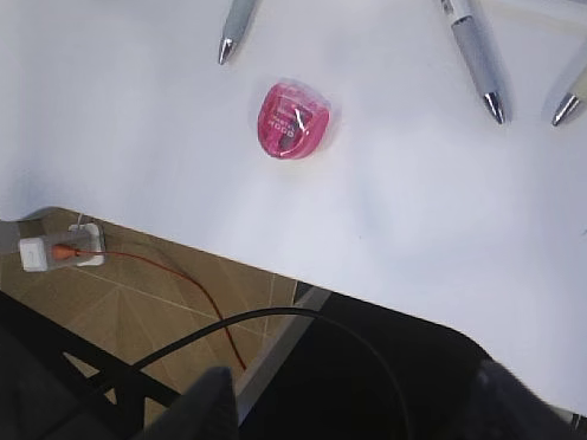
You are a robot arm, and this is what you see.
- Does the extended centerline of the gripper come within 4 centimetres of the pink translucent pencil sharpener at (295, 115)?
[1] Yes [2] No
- 1
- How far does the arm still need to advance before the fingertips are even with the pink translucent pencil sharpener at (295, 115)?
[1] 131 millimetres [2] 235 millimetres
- 2
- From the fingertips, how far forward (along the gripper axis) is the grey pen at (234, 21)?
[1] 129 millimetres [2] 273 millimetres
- 2
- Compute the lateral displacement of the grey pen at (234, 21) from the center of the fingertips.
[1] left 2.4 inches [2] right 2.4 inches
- 1
